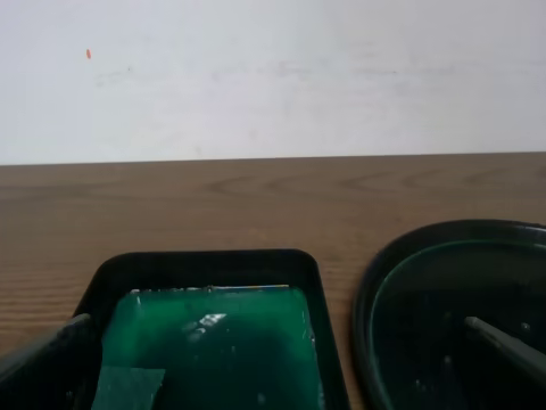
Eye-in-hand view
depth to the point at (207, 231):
17 inches
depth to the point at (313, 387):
10 inches
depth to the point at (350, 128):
23 inches
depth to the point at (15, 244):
16 inches
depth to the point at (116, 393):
9 inches
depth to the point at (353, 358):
11 inches
